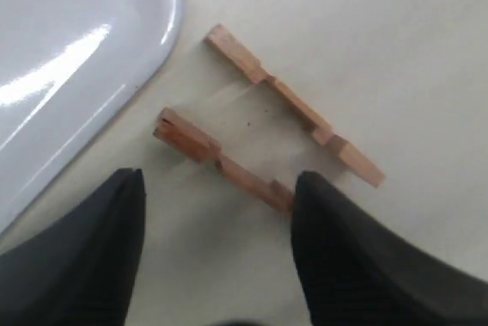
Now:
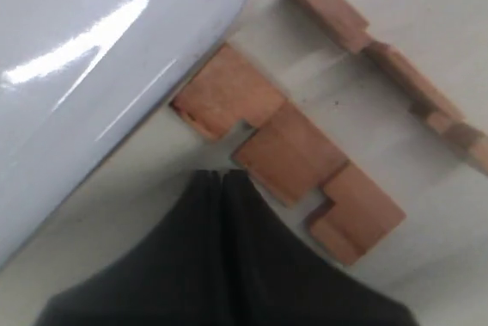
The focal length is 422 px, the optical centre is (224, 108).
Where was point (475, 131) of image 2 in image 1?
[342, 140]
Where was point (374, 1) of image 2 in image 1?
[271, 46]
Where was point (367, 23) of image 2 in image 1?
[259, 62]
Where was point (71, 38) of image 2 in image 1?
[33, 75]
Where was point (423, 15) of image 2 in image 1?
[308, 56]
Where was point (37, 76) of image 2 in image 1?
[2, 107]
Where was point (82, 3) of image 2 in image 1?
[42, 47]
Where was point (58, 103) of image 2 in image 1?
[20, 129]
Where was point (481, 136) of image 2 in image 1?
[346, 143]
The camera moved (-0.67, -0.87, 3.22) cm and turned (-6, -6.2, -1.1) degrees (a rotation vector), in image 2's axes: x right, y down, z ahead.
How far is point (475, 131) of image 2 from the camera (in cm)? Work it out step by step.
In image 1: (342, 140)
Lens distortion: small
Corrected for the turn = (342, 140) rotated by (6, 6.2, 1.1) degrees = (392, 99)
Shift in x = 392 − 475 = -83 px
Pixels from centre = 392 − 224 = 168 px
Depth = (focal length × move right − pixels from centre × move ahead) ÷ shift = (422 × (-0.67) − 168 × 3.22) ÷ (-83) = (-282.74 − 540.96) ÷ (-83) = -823.7 ÷ (-83) = 9.9 cm
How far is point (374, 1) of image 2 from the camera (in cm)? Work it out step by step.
In image 1: (271, 46)
Lens distortion: small
Corrected for the turn = (271, 46) rotated by (6, 6.2, 1.1) degrees = (321, 0)
Shift in x = 321 − 374 = -53 px
Pixels from centre = 321 − 224 = 97 px
Depth = (focal length × move right − pixels from centre × move ahead) ÷ shift = (422 × (-0.67) − 97 × 3.22) ÷ (-53) = (-282.74 − 312.34) ÷ (-53) = -595.08 ÷ (-53) = 11.2 cm
